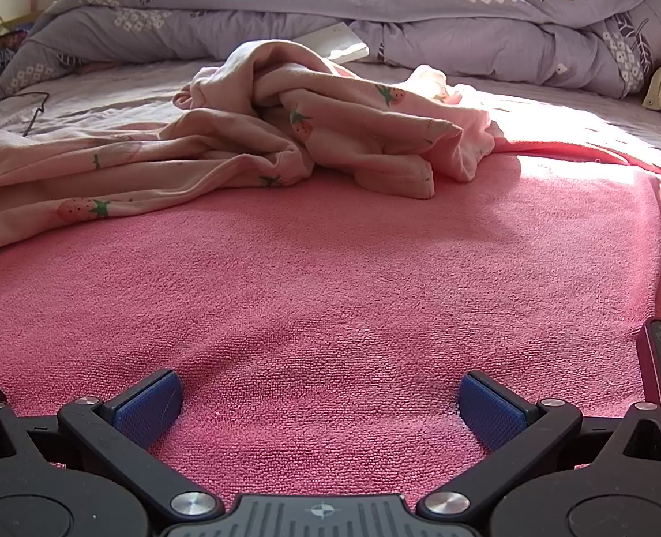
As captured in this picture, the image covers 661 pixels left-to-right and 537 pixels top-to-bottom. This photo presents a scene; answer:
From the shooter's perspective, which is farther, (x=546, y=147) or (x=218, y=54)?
(x=218, y=54)

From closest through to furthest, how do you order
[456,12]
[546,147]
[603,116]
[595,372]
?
[595,372]
[546,147]
[603,116]
[456,12]

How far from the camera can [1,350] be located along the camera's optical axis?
0.147 m

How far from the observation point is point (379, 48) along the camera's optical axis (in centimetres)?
77.4

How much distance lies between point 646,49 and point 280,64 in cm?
91.5

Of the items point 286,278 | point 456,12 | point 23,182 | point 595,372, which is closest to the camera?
point 595,372

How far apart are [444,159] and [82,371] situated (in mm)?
269

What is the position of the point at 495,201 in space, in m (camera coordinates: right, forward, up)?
(0.122, 0.300, 0.049)

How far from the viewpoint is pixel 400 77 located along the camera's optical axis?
71.2 centimetres

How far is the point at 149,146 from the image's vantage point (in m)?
0.281

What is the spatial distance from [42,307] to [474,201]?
0.279 meters

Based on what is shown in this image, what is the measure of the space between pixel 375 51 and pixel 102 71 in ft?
2.053

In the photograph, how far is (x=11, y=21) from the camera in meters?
1.539

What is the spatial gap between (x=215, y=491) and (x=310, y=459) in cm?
3.1

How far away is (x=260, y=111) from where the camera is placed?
0.329 metres

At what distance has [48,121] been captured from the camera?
0.516 meters

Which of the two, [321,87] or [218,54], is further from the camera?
[218,54]

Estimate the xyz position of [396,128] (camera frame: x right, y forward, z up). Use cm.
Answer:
(4.6, 28.5, 9.6)

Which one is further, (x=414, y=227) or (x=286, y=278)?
(x=414, y=227)

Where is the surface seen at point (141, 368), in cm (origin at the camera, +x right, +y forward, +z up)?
(-7.1, 14.9, -3.8)

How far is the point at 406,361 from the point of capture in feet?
0.524

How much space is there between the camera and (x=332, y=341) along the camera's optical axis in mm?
168

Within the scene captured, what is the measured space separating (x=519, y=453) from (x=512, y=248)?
0.626ft
